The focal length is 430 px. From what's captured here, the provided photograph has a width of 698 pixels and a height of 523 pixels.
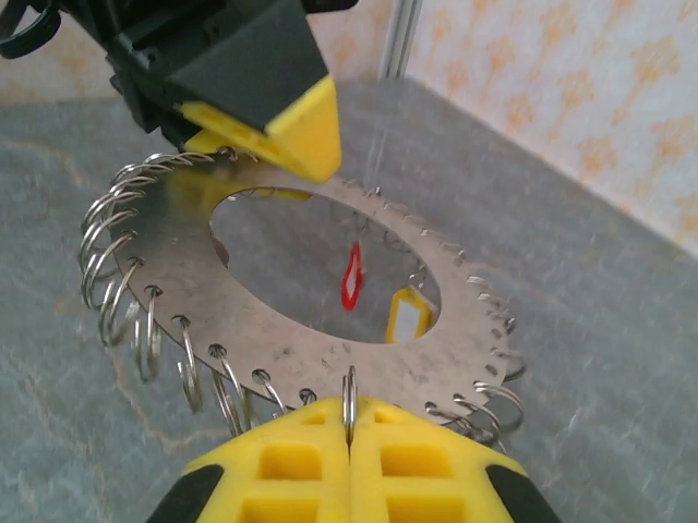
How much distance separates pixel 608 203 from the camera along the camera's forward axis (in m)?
0.561

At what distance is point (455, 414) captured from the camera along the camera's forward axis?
11.3 cm

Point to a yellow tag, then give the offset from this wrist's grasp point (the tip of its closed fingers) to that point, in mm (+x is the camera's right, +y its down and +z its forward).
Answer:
(409, 316), offset (22, -11, 80)

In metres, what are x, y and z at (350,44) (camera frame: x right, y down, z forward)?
(-0.005, -0.392, 0.776)

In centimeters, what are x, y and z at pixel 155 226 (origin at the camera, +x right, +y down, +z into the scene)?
(-6.3, -1.0, 13.5)

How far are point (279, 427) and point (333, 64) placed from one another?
80.7cm

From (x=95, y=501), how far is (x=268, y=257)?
21.1 cm

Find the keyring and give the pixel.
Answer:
(273,338)

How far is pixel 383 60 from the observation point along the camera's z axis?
835 millimetres

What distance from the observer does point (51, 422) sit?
0.245m

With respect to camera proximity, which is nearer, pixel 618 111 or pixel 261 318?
pixel 261 318

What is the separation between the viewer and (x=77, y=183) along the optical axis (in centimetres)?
41.2

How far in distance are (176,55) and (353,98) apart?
0.568m

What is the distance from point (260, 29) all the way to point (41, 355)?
0.255m

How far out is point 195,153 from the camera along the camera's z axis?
6.90 inches

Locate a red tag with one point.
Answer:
(351,278)

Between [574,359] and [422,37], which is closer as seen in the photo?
[574,359]

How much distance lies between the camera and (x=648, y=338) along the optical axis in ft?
1.248

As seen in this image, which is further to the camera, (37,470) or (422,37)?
(422,37)

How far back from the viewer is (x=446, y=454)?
0.222ft
